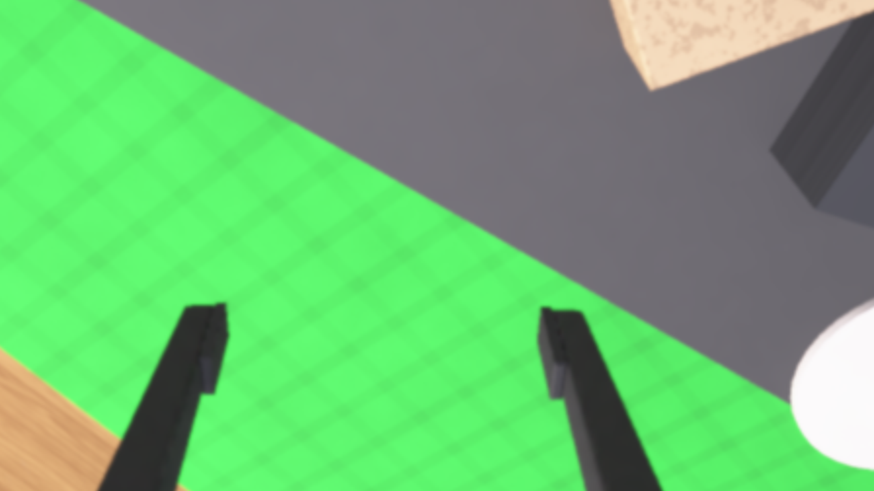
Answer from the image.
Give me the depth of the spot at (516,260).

32.1 cm

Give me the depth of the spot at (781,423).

35.9 cm

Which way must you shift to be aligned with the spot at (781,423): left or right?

right

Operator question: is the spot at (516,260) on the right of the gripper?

yes

